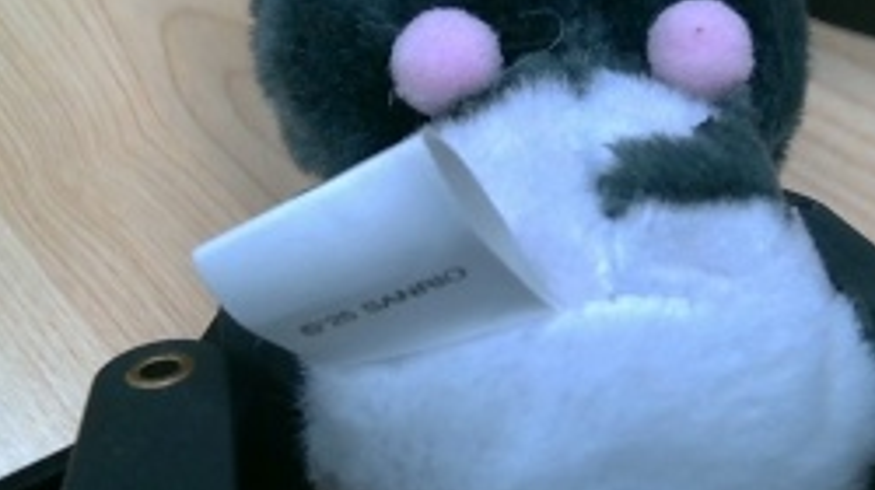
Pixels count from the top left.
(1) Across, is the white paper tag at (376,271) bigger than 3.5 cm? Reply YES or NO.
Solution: NO
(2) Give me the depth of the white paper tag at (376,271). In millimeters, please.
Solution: The depth is 60 mm.
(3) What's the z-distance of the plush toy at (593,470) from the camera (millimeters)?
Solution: The depth is 59 mm.
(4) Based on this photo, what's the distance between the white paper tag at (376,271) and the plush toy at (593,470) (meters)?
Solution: My estimate is 0.023 m.
